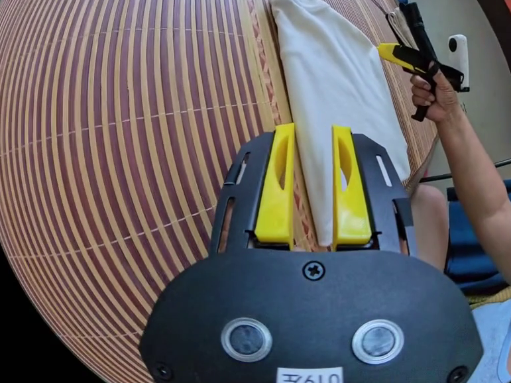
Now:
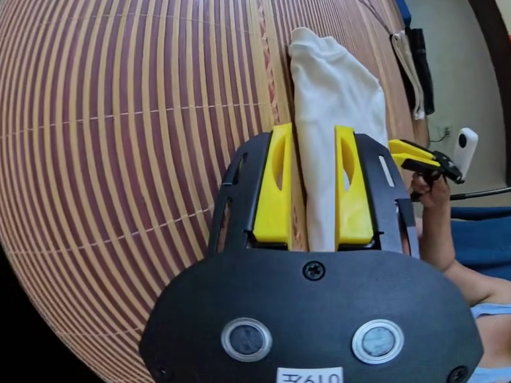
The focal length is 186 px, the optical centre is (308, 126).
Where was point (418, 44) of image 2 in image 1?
[414, 18]
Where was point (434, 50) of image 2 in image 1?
[435, 29]
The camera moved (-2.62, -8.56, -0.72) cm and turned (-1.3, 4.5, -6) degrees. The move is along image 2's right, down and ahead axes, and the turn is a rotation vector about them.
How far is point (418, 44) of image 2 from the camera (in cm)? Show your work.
In image 1: (414, 18)
Lens distortion: too large to triangulate
Depth by eye ≈ 71.5 cm
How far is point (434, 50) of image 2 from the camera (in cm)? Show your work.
In image 1: (435, 29)
Lens distortion: too large to triangulate
Depth by eye ≈ 131.3 cm
